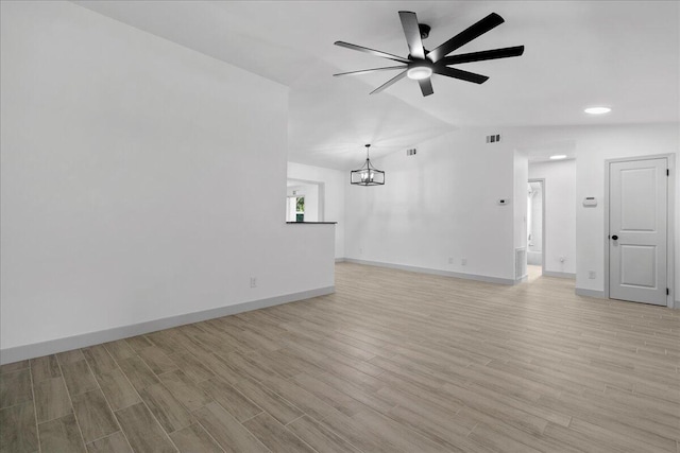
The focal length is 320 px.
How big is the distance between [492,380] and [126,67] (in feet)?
14.0

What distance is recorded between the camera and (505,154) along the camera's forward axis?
242 inches

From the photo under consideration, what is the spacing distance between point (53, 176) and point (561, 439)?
4.09 meters

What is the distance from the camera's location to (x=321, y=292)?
4.93m

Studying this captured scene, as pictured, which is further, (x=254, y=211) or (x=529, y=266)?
(x=529, y=266)

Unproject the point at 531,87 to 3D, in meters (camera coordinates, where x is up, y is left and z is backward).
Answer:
(1.71, -2.35, -3.89)

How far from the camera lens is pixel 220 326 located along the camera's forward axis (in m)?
3.44

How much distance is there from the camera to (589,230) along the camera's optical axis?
5199 mm

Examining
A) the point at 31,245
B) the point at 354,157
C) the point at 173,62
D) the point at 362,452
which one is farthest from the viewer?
the point at 354,157

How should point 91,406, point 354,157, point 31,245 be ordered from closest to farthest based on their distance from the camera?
point 91,406
point 31,245
point 354,157

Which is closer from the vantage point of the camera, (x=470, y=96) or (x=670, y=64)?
(x=670, y=64)

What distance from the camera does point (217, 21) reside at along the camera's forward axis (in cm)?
310

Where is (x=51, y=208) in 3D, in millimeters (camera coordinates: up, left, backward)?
(155, 2471, -2717)

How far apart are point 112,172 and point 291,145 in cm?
439

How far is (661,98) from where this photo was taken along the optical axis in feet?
11.8

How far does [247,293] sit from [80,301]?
5.45ft

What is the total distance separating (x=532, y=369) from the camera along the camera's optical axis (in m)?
2.48

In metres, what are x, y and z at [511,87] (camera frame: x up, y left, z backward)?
(1.77, -2.18, -4.02)

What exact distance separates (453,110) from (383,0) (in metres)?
3.24

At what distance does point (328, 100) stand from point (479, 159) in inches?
135

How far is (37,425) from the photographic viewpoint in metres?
1.75

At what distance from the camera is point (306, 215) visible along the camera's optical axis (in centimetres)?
1023

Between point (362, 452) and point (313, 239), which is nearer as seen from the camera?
point (362, 452)
